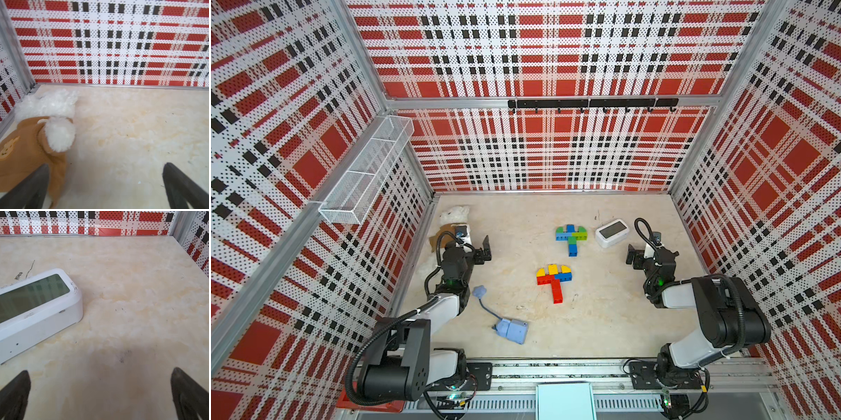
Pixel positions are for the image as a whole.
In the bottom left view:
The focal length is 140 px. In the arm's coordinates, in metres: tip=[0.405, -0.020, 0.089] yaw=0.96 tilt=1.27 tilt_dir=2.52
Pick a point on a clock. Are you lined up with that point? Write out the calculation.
Clock: at (20, 316)
Going straight down, the gripper lands at: (95, 406)
Offset right in the picture: about -0.084 m
Offset up in the picture: about 0.064 m
Picture right, in the arm's axes = (cos(yaw), sin(yaw)) = (cos(0.96), sin(0.96)) = (0.574, 0.819)
Picture up, in the arm's axes = (-sin(yaw), cos(yaw)) = (-0.819, 0.574)
Move = offset right * picture right + offset up * picture up = -0.084 * (0.574, 0.819) + 0.064 * (-0.819, 0.574) = (-0.101, -0.032) m
Goal = tip + move = (0.405, -0.020) + (-0.101, -0.032) = (0.304, -0.052) m
Length of the move = sqrt((-0.101)^2 + (-0.032)^2) = 0.106 m
Lined up (within 0.02 m)? 0.106 >= 0.02, so no
